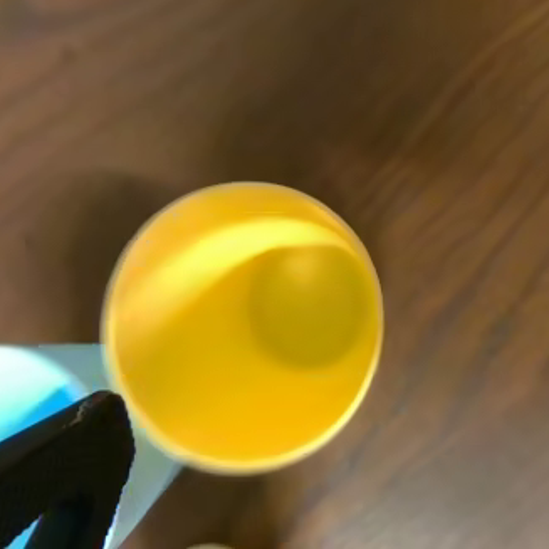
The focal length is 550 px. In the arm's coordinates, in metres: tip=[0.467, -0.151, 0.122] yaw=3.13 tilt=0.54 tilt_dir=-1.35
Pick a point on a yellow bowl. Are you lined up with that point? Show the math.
Yellow bowl: pixel (244, 306)
Going straight down, the gripper lands at: (401, 361)
Error right in the picture ≈ -0.063 m
Error up in the picture ≈ 0.022 m
Picture right, in the arm's axes = (cos(yaw), sin(yaw)) = (cos(3.13), sin(3.13)) = (-1.000, 0.012)
Picture up, in the arm's axes = (-sin(yaw), cos(yaw)) = (-0.012, -1.000)
Move = error right × picture right + error up × picture up = -0.063 × (-1.000, 0.012) + 0.022 × (-0.012, -1.000) = (0.063, -0.023) m
Target = tip + move = (0.467, -0.151) + (0.063, -0.023) = (0.530, -0.174) m
Length of the move = √(0.063² + (-0.023)²) = 0.067 m
Lined up (within 0.02 m)? 0.067 ≥ 0.02, so no
